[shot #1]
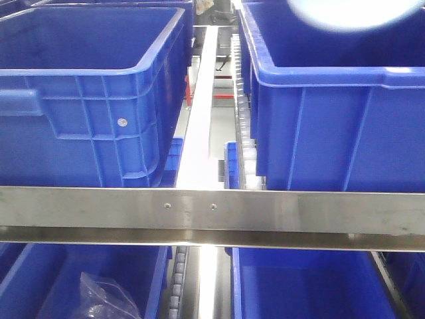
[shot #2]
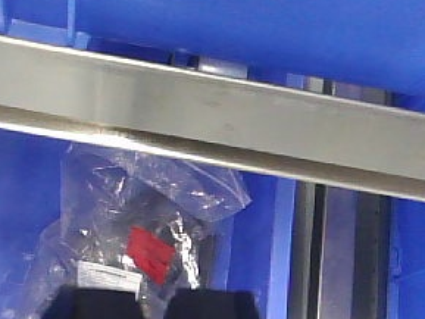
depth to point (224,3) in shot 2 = 0.274 m
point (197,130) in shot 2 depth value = 0.332 m
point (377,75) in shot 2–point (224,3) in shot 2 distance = 0.083 m
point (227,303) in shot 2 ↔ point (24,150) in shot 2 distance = 0.802 m
